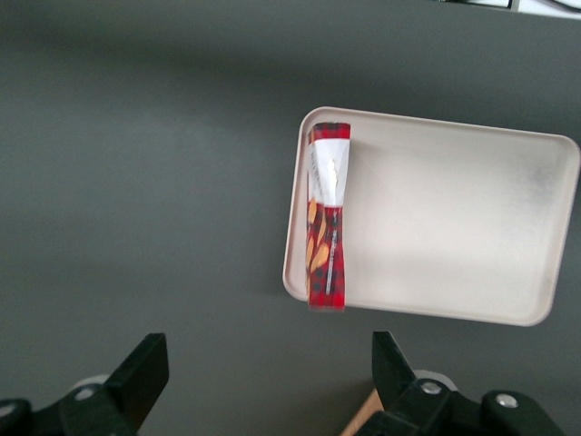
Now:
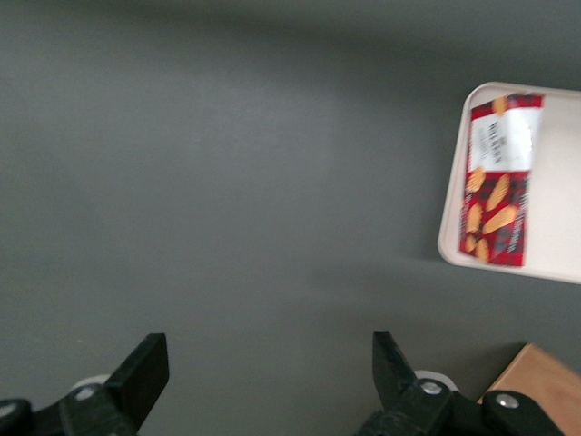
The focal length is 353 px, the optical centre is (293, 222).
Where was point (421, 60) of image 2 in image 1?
[253, 82]
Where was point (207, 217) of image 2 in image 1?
[36, 255]
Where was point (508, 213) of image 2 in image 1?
[324, 251]
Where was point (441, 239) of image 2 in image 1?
[285, 273]
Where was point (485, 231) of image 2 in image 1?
[311, 269]
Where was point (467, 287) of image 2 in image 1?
[318, 322]
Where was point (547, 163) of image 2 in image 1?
[390, 189]
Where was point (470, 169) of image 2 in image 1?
[309, 198]
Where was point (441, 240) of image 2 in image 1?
[285, 274]
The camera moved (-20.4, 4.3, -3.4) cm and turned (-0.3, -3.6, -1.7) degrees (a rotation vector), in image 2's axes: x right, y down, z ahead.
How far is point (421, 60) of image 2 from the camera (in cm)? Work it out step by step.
Match in image 1: (253, 82)
Lens distortion: small
With the camera's turn undone = (253, 82) rotated by (0.3, 3.6, 1.7) degrees = (279, 80)
Disparity in x = 279 - 421 = -142 px
Pixels from centre = 279 - 293 = -14 px
Depth = (focal length · move right - pixels from centre · move ahead) / disparity = (353 · (-20.4) - (-14) · (-3.4)) / (-142) = (-7201.2 - 47.6) / (-142) = -7248.8 / (-142) = 51.0 cm
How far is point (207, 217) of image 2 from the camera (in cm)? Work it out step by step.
Match in image 1: (36, 255)
Lens distortion: small
With the camera's turn undone = (36, 255) rotated by (0.3, 3.6, 1.7) degrees = (68, 245)
Disparity in x = 68 - 207 = -139 px
Pixels from centre = 68 - 293 = -225 px
Depth = (focal length · move right - pixels from centre · move ahead) / disparity = (353 · (-20.4) - (-225) · (-3.4)) / (-139) = (-7201.2 - 765) / (-139) = -7966.2 / (-139) = 57.3 cm
